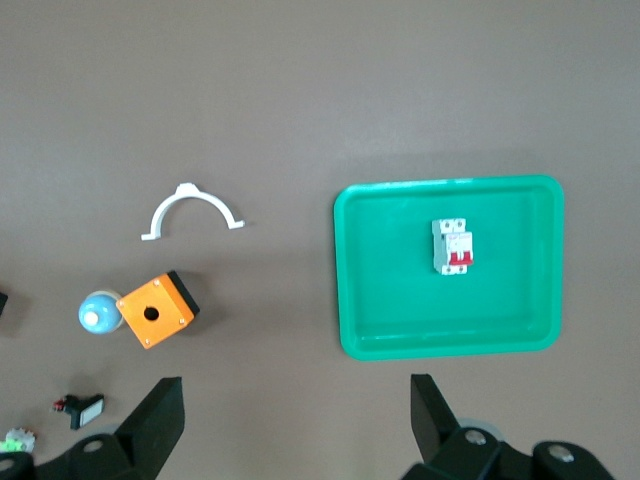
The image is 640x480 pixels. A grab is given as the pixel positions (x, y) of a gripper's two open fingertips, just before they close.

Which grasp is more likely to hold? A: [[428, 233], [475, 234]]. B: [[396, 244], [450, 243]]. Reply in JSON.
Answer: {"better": "A", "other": "finger_hits_object"}

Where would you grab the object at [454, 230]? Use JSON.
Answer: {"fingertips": [[430, 261], [474, 235]]}

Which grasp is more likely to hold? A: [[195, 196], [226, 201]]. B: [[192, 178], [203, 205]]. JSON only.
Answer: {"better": "B", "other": "finger_hits_object"}

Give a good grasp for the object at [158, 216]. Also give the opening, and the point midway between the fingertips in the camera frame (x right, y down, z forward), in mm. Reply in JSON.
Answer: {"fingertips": [[186, 177], [191, 203]], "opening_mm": 38, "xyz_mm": [-198, -76, 573]}

